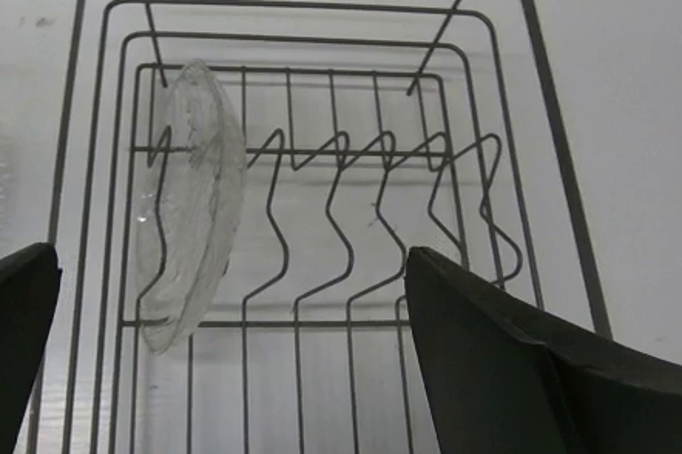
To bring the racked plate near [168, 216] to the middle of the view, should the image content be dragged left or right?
right
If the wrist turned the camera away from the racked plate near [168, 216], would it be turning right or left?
right
